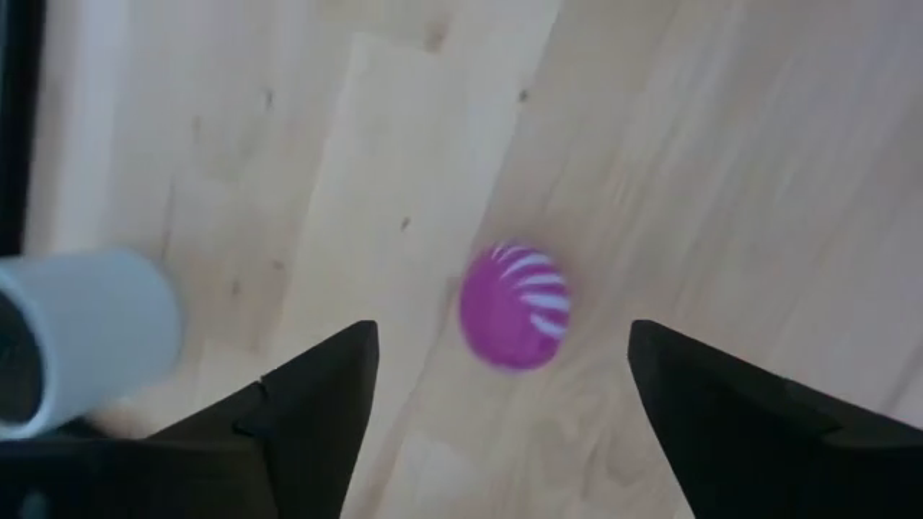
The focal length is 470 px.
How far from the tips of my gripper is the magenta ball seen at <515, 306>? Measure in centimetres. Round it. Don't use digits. Eight centimetres.
